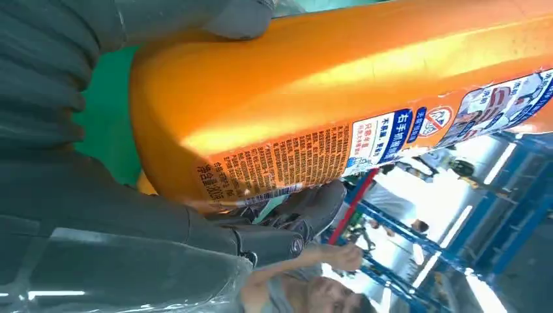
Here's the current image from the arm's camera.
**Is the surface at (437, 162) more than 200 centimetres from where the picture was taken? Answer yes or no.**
yes

